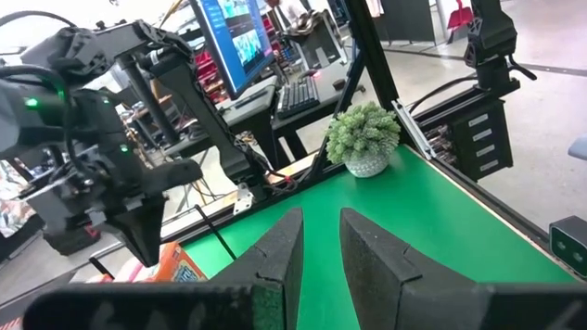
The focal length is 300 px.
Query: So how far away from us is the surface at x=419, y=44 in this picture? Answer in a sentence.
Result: The surface at x=419, y=44 sits about 4.663 m away.
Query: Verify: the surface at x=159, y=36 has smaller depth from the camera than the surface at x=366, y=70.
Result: yes
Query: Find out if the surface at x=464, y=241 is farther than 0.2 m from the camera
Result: yes
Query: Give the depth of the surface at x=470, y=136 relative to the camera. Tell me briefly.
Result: Around 0.705 m.
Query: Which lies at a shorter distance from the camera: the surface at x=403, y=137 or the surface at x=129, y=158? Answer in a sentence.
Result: I'd say the surface at x=129, y=158.
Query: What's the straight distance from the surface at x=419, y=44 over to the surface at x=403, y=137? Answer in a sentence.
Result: The distance is about 4.693 m.
